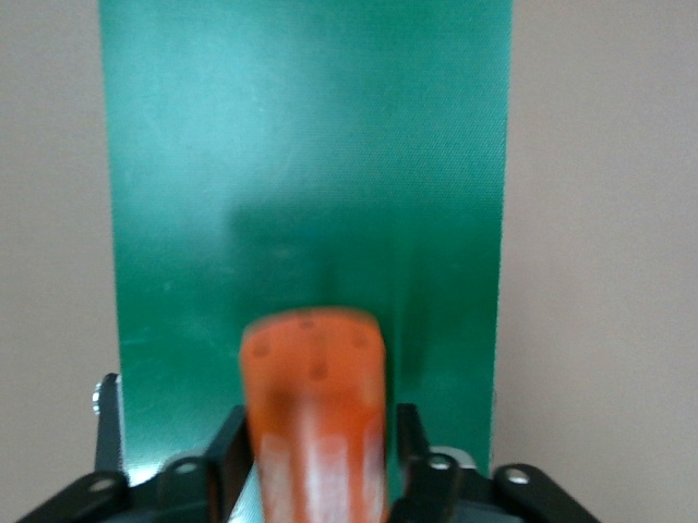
Please compare point x=35, y=414 and the orange cylinder at pixel x=314, y=413 and say which is nearer to the camera.
Answer:
The orange cylinder at pixel x=314, y=413
Please compare point x=165, y=116 and point x=611, y=349 and say which is nearer to the camera.
Answer:
Point x=165, y=116
Please compare point x=151, y=434 and point x=552, y=471 and say which is nearer to the camera.
Answer:
Point x=151, y=434
